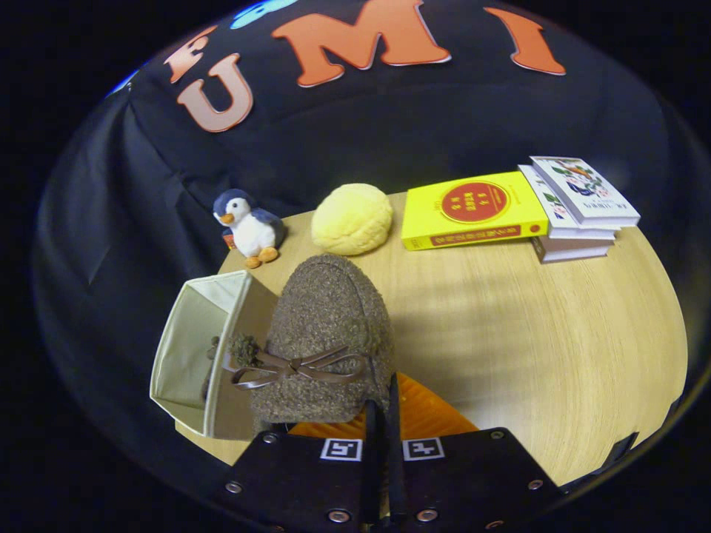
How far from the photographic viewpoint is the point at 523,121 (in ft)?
1.192

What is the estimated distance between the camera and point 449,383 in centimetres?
27.8

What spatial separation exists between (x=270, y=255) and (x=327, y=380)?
52.7 cm

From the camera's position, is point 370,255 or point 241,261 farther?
point 241,261

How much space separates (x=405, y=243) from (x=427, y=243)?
42 millimetres

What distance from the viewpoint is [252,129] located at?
0.568m

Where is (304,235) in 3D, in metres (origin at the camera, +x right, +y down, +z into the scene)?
(-0.131, -0.091, 0.613)

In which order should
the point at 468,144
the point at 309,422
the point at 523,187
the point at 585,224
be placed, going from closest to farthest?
the point at 309,422
the point at 585,224
the point at 523,187
the point at 468,144

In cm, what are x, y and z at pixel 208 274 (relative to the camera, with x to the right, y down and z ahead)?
(-65.2, 3.1, 93.5)

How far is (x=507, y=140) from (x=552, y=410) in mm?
632

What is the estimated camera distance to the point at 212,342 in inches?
14.93

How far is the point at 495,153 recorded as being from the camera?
46.7 cm

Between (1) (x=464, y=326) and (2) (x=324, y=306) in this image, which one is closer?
(2) (x=324, y=306)

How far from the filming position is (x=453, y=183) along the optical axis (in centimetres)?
47.7

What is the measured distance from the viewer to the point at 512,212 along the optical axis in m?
0.349

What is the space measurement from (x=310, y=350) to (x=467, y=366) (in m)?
0.263

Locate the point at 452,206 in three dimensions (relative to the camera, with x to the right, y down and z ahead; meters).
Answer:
(0.183, -0.134, 0.428)

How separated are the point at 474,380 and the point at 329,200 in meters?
0.432

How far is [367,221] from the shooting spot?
16.92 inches

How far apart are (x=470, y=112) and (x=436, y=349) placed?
567 mm

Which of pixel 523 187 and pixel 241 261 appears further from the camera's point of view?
pixel 241 261

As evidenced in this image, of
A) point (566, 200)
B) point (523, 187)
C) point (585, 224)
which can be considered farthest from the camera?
point (523, 187)

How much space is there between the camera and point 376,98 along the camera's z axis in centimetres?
43.2
